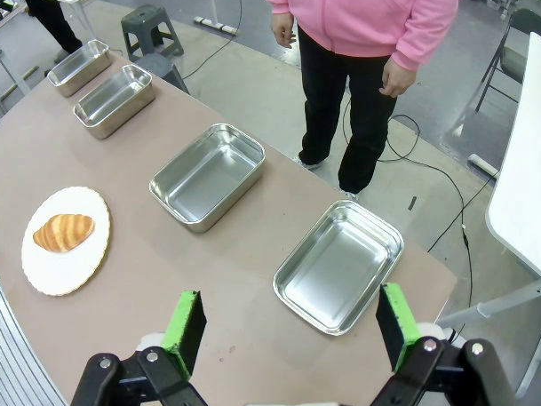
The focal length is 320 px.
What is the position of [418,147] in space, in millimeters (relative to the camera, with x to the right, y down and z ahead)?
(853, -320, 1689)

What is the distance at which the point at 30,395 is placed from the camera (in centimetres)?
43.7

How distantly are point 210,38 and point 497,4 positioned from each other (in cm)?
348.8

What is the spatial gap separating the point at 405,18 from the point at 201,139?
552 mm

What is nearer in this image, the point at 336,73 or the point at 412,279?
the point at 412,279

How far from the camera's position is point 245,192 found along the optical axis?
21.63 inches

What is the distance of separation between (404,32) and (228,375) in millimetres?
827

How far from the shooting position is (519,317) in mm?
1180

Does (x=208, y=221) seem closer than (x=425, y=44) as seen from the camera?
Yes

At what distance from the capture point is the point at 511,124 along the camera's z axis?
69.79 inches

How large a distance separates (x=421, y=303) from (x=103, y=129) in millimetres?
693

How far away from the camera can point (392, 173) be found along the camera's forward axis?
1617 millimetres

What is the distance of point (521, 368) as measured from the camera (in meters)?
1.05

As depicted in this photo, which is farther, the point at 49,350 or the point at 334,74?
the point at 334,74

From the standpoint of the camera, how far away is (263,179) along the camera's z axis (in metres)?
0.56

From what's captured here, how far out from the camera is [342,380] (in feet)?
1.32

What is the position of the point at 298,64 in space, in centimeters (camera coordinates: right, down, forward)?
(19.0, -96.6, 208.3)
